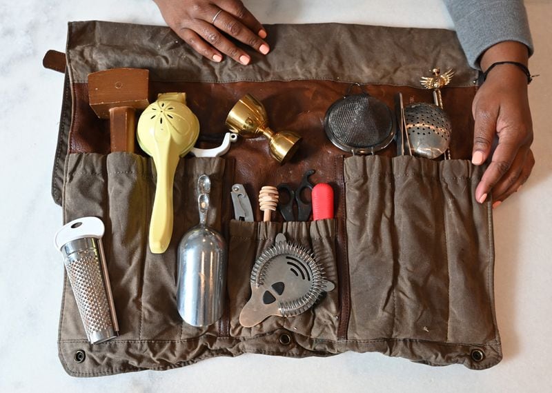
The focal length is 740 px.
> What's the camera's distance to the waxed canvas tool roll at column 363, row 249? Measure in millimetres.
975 millimetres
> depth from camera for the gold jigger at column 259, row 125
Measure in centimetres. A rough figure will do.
102 centimetres
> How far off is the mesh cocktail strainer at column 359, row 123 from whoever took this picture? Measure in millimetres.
1008 millimetres
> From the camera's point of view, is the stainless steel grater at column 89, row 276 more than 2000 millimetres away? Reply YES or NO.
NO
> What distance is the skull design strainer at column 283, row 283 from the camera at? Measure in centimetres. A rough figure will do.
96 centimetres
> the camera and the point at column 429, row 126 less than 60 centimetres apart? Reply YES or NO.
NO
